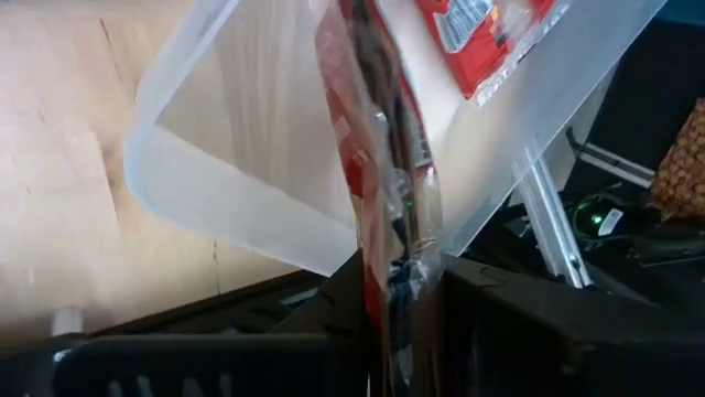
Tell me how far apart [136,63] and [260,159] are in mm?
71

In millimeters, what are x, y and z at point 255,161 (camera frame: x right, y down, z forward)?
(-54, -22, 192)

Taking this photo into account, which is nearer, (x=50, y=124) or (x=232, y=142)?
(x=50, y=124)

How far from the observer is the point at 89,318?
17.9cm

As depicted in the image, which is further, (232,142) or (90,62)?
(232,142)

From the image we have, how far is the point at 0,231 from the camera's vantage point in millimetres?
143

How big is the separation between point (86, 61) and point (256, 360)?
0.498 ft

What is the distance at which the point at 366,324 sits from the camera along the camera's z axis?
7.1 cm

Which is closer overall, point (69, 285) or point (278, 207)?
point (69, 285)

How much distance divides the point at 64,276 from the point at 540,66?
34.6 centimetres

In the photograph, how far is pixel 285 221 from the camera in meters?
0.222

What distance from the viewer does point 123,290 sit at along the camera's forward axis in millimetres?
182

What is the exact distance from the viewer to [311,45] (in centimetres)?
18.0

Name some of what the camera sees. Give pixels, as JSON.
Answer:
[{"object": "packet", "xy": [397, 259]}, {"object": "clear plastic tray", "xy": [221, 188]}]

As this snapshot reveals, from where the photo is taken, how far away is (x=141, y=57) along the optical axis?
143mm

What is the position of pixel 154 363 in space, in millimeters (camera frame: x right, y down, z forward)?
(-20, 16, 36)

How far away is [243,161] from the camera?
0.188m

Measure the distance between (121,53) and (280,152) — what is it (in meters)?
0.084
